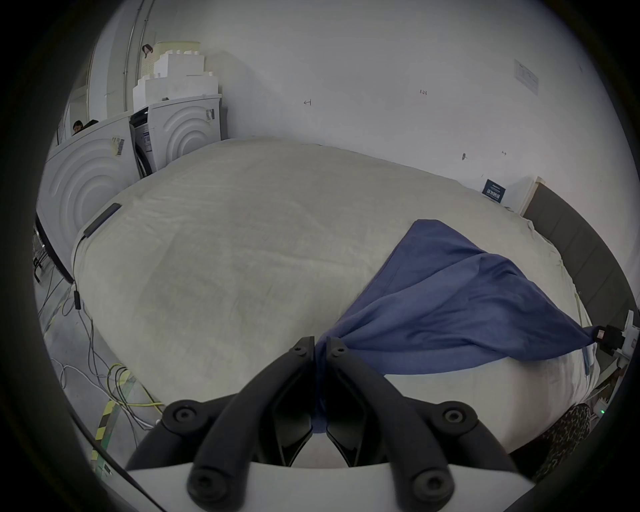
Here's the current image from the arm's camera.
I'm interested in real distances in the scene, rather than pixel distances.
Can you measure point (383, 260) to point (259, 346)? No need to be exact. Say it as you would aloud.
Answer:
nine inches
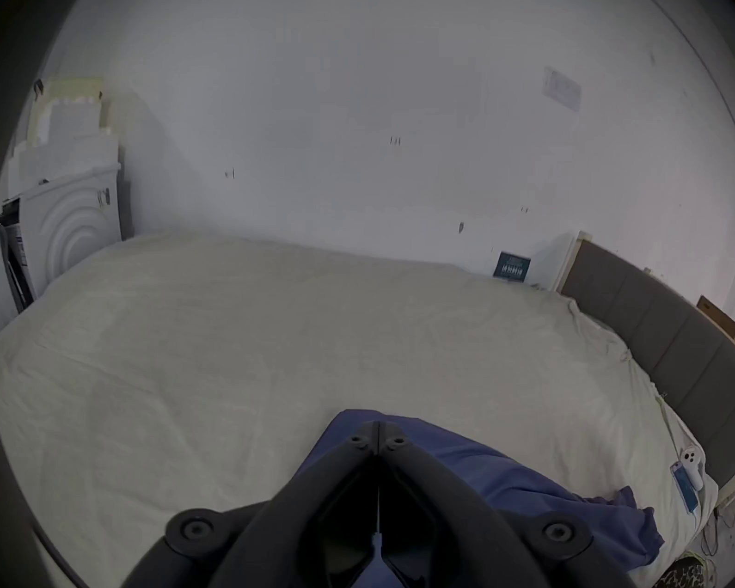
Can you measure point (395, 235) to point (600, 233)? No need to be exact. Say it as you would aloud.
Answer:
forty-four inches
